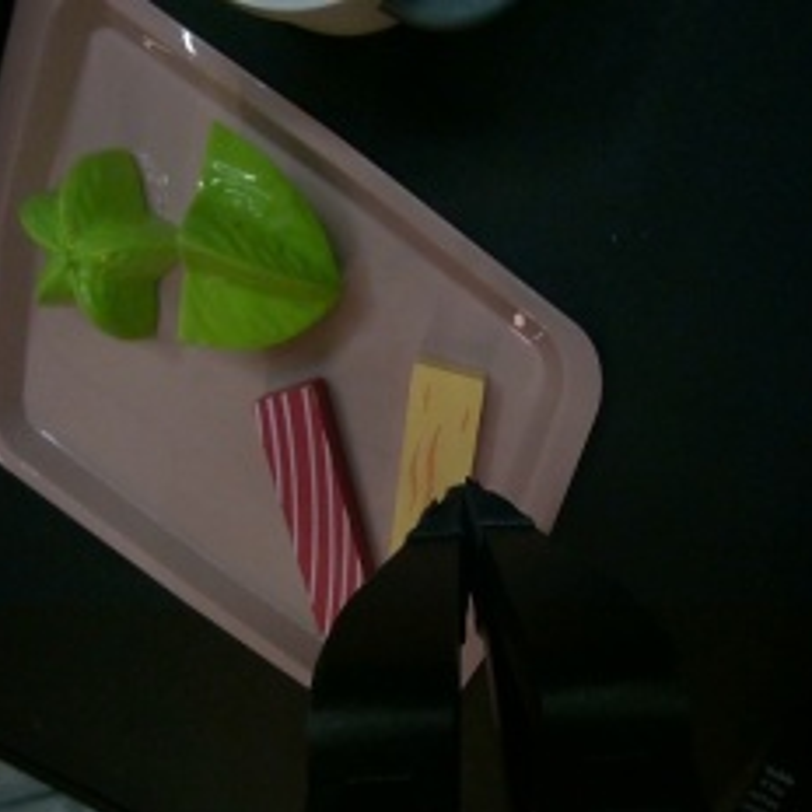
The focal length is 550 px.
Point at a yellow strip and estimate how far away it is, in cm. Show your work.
Position in the image: (439, 439)
Endpoints: (400, 457), (473, 467)
Apparent span = √((473 − 400)² + (467 − 457)²) = 74 px
Real span ≈ 2.6 cm
Distance = focal length × real span / apparent span = 550 × 2.6 / 74 = 19.3 cm
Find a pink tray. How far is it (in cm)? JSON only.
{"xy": [131, 421], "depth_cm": 21.9}
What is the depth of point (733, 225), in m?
0.173
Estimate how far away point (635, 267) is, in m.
0.180
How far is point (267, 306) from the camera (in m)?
0.173
